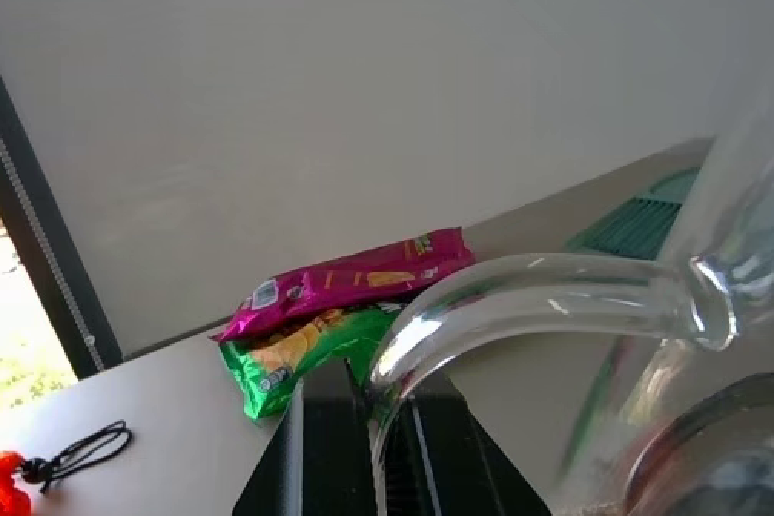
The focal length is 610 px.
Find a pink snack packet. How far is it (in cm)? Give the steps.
Location: (387, 272)
Edges: (233, 315), (470, 250)
Size in the image = √((470 − 233)² + (315 − 250)²) = 246 px
Physical size ≈ 18.5 cm
Distance = focal length × physical size ÷ size in the image = 610 × 18.5 ÷ 246 = 45.9 cm
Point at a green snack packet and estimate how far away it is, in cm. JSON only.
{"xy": [267, 366], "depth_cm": 39.3}
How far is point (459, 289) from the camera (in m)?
0.081
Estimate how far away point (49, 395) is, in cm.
49.6
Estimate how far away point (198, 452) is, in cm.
36.9
